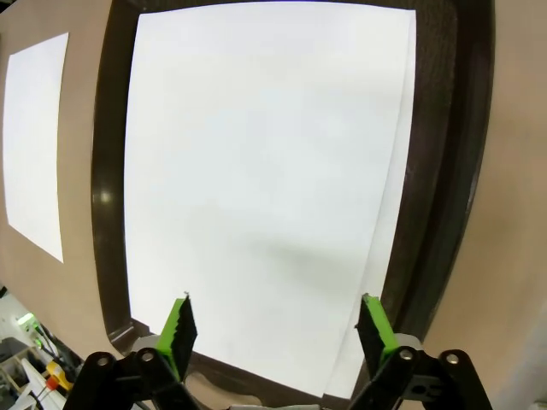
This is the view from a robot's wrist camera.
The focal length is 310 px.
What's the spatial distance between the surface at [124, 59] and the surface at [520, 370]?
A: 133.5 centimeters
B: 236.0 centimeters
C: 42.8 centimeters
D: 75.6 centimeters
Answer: C
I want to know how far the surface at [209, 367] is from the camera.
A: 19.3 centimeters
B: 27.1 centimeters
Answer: B
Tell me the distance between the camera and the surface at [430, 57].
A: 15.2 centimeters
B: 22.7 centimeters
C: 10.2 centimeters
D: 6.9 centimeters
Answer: A
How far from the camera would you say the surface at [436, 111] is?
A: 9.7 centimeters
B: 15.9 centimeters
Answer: B
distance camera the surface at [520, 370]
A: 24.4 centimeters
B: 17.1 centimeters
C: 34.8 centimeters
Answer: B
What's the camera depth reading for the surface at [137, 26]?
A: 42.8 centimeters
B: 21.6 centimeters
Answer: B
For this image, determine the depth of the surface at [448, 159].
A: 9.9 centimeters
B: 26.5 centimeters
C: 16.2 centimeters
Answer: C
